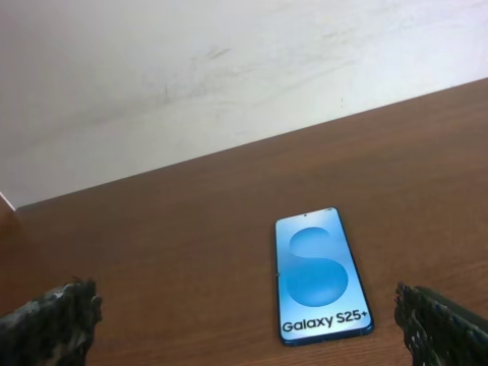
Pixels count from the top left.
TCP approach distance the slim blue-screened phone at column 325, row 313 (m): 0.125
offset from gripper axis to the slim blue-screened phone at column 325, row 313 (m; use signs: + is right and down): 0.059, 0.143
